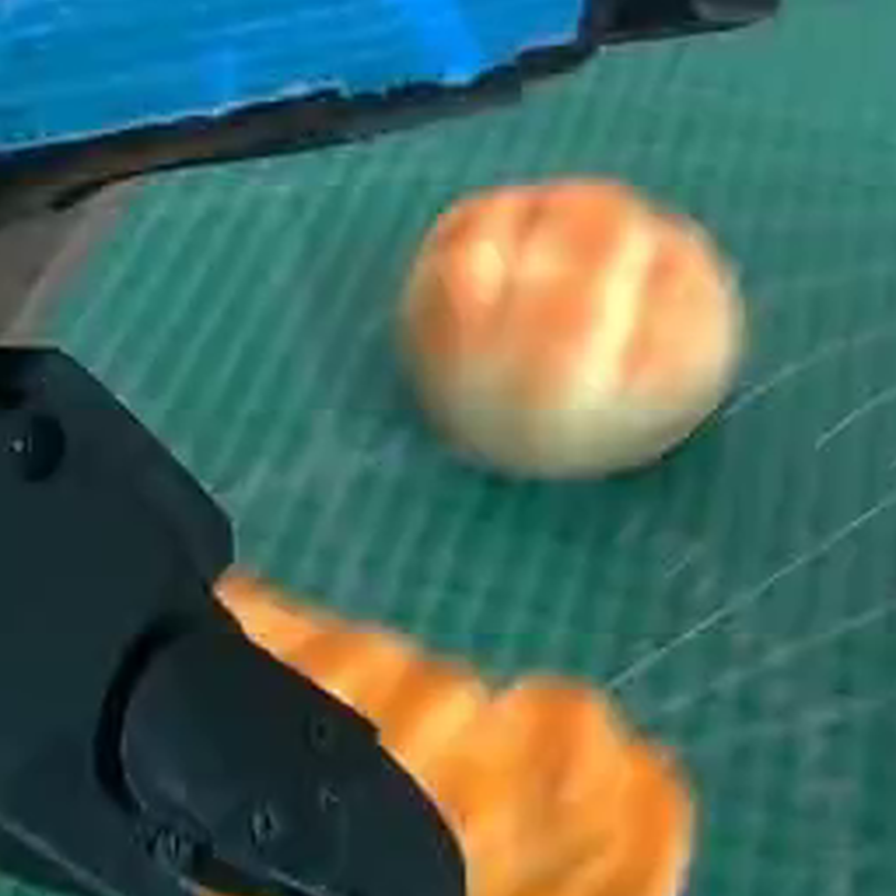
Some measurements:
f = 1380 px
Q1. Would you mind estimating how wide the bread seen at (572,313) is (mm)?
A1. About 77 mm

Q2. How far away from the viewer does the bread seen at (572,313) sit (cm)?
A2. About 29.7 cm

